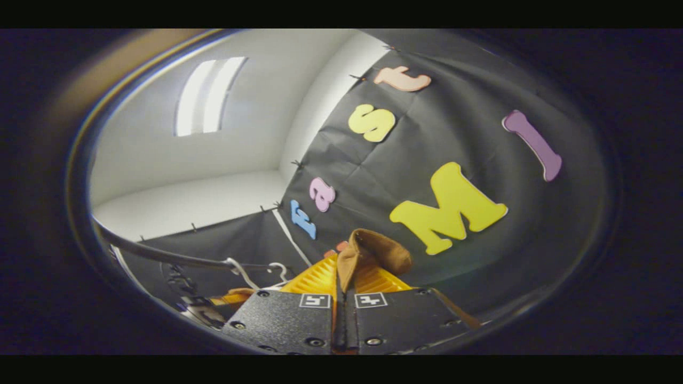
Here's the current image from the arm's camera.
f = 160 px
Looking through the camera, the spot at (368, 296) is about 7.1 centimetres away.
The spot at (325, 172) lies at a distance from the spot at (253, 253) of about 95.7 centimetres.
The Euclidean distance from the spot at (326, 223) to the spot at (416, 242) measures 51.8 centimetres.
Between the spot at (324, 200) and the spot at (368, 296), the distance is 83.9 centimetres.
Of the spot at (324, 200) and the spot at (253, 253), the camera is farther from the spot at (253, 253).
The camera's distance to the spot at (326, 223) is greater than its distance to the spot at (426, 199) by 42.3 centimetres.
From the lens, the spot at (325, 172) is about 84.6 centimetres away.
